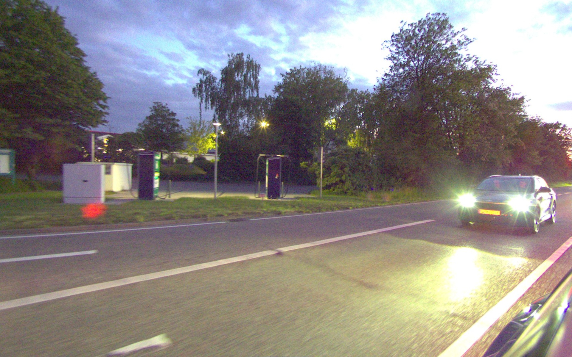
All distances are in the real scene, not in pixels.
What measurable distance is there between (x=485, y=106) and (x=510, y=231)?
111 ft

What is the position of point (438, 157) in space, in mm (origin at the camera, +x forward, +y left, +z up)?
(26510, -13966, 1551)

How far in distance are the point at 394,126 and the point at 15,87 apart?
108ft

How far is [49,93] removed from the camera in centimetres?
1699

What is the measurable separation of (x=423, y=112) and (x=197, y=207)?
23.9 meters

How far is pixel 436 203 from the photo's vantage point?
663 inches

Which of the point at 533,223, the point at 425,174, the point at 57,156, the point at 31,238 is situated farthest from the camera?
the point at 57,156

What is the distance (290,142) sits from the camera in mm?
38084

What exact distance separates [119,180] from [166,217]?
1229 cm

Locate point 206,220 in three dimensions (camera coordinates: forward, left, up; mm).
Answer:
(9378, 2407, -1397)

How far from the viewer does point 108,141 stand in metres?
32.8

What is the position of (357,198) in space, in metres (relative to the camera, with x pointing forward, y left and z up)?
(18.49, -4.74, -1.42)

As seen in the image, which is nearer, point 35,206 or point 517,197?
point 517,197

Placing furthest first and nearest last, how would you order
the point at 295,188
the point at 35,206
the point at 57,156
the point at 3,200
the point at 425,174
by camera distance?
the point at 57,156
the point at 295,188
the point at 425,174
the point at 3,200
the point at 35,206

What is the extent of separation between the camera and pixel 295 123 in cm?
3333

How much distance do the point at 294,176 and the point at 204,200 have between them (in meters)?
23.1

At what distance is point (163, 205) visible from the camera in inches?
466

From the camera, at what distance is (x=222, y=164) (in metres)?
32.9

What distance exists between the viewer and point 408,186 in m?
24.2

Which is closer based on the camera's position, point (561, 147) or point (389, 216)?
point (389, 216)

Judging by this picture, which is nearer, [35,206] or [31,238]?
[31,238]

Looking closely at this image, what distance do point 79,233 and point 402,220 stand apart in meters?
9.49

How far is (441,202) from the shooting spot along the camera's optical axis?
17.5 m
